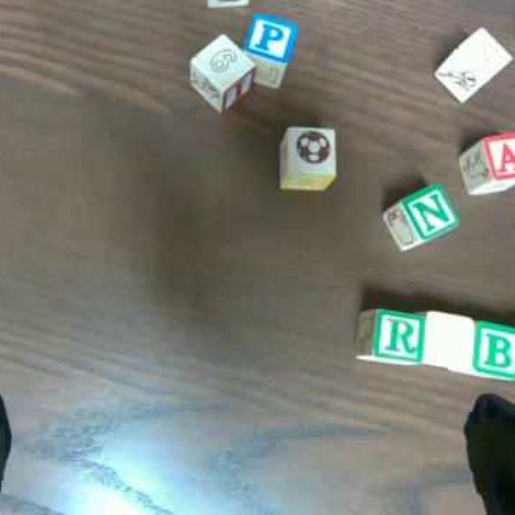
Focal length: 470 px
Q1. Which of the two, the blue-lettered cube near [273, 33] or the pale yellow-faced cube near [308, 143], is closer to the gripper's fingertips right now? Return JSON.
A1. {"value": "pale yellow-faced cube"}

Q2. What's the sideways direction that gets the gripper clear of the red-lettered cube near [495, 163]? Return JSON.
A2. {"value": "left"}

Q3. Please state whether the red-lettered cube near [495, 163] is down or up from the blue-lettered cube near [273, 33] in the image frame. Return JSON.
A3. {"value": "down"}

